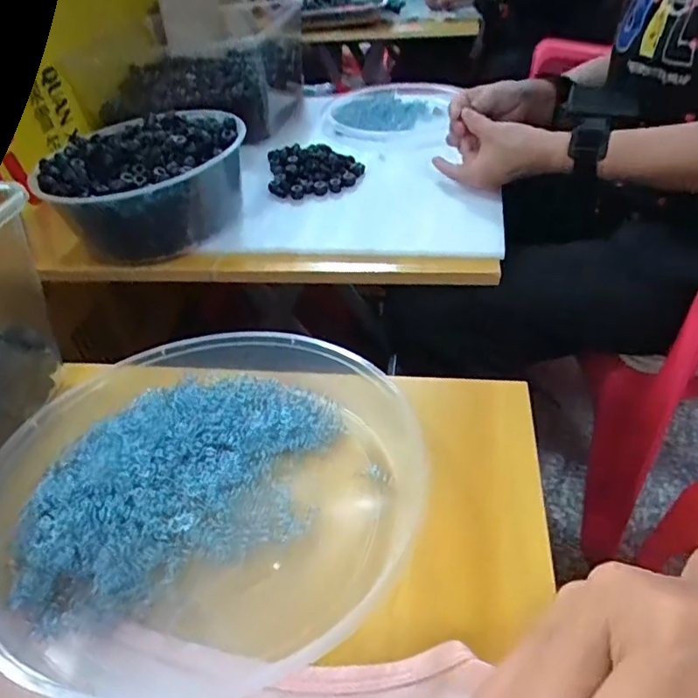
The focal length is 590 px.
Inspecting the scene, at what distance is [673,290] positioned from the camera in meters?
0.611

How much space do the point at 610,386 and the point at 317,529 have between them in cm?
50.2

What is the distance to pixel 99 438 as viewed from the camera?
0.356 meters

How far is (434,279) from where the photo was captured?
584 millimetres

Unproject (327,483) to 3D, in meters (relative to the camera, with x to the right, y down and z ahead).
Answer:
(-0.012, 0.077, 0.337)

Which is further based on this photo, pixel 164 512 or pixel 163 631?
pixel 164 512

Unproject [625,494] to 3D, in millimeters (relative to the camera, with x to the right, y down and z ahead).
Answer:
(371, 195, 786)

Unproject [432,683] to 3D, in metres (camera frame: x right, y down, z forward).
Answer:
(0.036, 0.142, 0.249)

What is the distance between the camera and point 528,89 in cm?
73.8

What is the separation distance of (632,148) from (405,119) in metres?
0.399

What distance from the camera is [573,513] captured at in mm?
926

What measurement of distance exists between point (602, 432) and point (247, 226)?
0.508m

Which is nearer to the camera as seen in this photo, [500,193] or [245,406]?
[245,406]

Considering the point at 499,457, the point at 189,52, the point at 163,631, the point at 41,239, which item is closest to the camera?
the point at 163,631

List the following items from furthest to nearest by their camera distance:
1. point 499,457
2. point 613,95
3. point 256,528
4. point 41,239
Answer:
1. point 41,239
2. point 613,95
3. point 499,457
4. point 256,528

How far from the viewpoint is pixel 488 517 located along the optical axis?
0.314m

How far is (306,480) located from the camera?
339 mm

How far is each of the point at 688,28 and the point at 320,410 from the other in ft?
1.558

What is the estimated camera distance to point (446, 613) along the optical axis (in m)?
0.274

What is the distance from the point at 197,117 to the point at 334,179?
17.8 cm

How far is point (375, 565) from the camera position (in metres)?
0.296

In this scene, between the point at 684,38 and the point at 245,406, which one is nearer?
the point at 245,406

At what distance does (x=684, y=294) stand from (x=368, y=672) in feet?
1.738
